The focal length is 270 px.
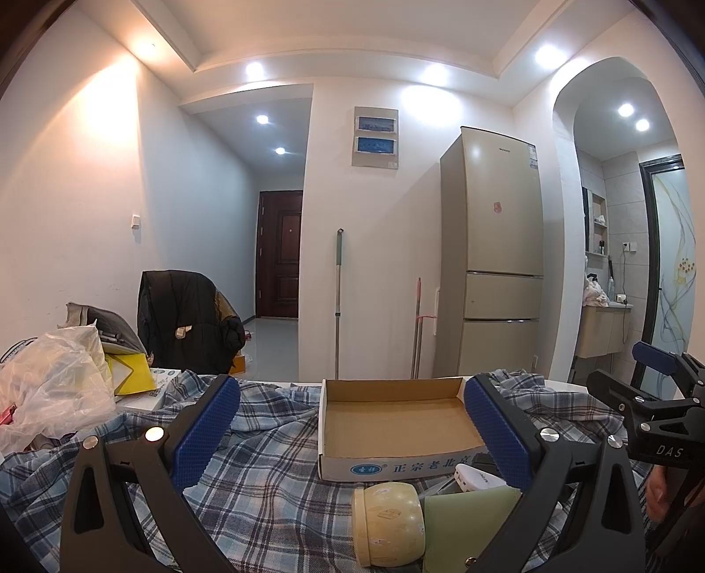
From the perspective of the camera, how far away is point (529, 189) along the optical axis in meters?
1.220

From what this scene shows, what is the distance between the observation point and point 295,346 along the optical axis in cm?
305.3

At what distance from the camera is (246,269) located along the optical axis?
3.993 meters

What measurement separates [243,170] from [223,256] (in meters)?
1.390

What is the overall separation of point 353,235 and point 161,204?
1.650m

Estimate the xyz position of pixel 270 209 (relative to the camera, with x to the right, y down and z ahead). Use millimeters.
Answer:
(-1381, -1501, 4282)

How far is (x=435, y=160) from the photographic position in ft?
5.543

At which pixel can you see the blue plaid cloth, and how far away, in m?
(265, 485), 0.217 m

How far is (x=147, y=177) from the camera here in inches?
58.84

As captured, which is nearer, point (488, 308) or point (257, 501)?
point (257, 501)

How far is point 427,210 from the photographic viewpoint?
1.730 meters

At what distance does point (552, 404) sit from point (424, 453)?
23.4 cm

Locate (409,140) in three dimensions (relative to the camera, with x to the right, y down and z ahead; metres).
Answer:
(0.410, -1.124, 1.674)

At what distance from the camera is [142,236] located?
61.71 inches

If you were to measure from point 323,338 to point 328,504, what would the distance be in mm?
1607

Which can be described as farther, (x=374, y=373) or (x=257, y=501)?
(x=374, y=373)

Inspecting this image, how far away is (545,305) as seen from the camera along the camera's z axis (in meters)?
1.524

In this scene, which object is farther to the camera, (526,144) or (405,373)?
(405,373)
